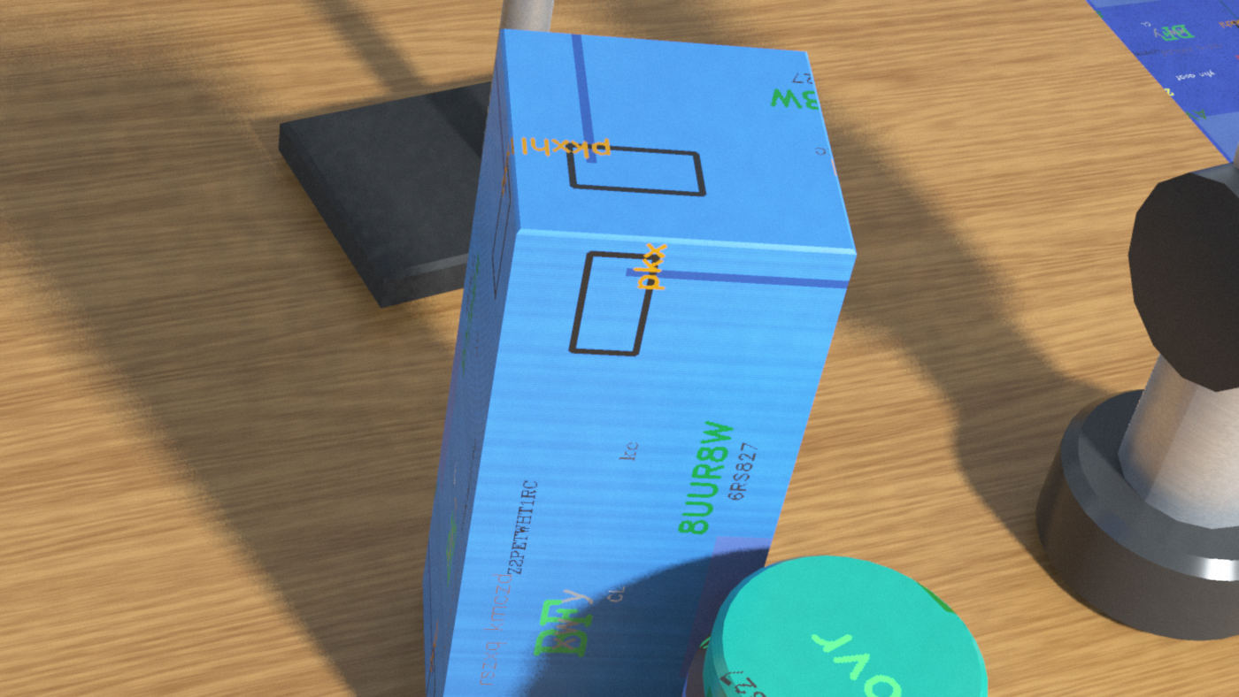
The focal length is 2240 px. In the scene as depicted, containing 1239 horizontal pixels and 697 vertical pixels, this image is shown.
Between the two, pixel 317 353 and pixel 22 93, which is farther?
pixel 22 93

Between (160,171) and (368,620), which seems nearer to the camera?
(368,620)

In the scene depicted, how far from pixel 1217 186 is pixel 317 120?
311 mm

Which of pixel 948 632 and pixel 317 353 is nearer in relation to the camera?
pixel 948 632

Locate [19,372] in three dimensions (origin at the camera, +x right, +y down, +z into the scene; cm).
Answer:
(-17.8, 0.7, 66.6)

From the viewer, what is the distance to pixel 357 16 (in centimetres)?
82.4

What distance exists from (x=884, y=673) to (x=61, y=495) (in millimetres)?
261

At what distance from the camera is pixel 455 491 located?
0.550 metres

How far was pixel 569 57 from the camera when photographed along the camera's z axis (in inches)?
19.57

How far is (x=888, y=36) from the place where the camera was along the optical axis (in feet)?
2.846

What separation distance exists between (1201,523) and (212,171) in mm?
338

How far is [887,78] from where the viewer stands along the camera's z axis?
84.7cm

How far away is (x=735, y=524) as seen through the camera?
1.700 ft

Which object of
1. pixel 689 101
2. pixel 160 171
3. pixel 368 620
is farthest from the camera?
pixel 160 171

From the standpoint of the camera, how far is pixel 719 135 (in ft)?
1.590

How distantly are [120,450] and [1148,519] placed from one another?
0.976 feet

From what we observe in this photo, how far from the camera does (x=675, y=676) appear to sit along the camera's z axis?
1.822 feet

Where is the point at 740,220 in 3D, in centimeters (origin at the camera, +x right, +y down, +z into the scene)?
(2.5, -2.7, 46.4)

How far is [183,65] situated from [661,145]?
353mm

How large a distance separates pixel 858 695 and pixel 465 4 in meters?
0.425

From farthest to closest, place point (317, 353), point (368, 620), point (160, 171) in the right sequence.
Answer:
point (160, 171) → point (317, 353) → point (368, 620)

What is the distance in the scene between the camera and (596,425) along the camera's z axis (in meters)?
0.491

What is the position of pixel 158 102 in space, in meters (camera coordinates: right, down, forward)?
(-0.158, -0.085, 0.770)
